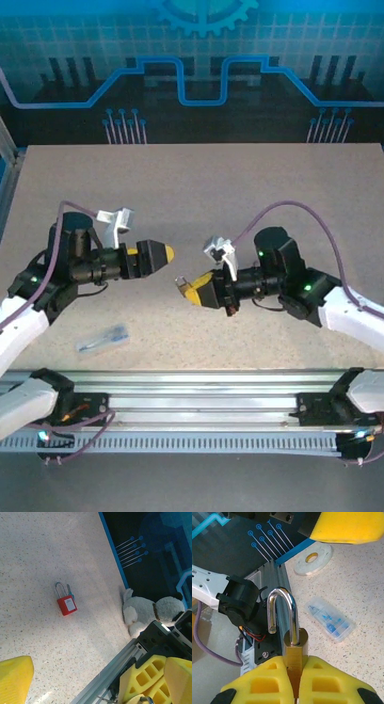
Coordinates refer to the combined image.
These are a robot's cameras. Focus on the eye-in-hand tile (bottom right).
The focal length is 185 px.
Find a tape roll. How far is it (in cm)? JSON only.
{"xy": [309, 558], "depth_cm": 54.8}
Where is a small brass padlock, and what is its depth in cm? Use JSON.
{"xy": [295, 647], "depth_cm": 7.7}
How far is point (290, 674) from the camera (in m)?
0.075
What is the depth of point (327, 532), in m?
0.149
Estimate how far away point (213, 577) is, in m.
0.365
